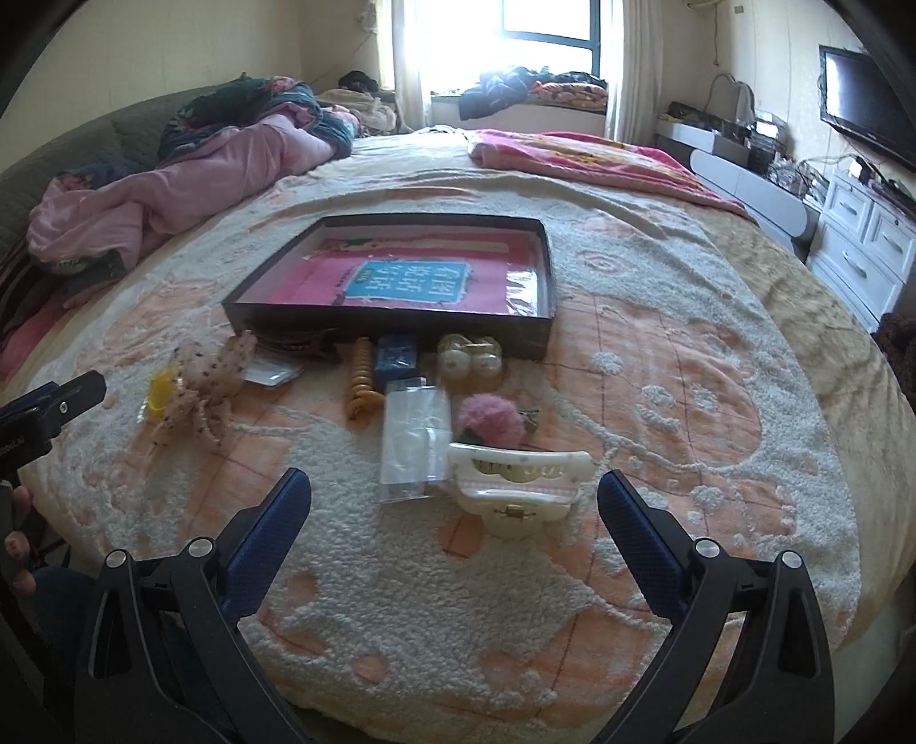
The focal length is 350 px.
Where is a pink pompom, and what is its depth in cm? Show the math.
Position in the image: (488, 414)
Edges: (460, 405), (523, 434)
Apparent size = √((523 − 460)² + (434 − 405)²) = 69 px
Actual size ≈ 4.0 cm
Depth = focal length × actual size / apparent size = 350 × 4.0 / 69 = 20.3 cm
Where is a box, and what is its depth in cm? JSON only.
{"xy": [351, 277], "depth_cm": 36.4}
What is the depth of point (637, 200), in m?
0.60
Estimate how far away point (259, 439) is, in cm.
20.6
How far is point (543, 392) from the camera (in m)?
0.24
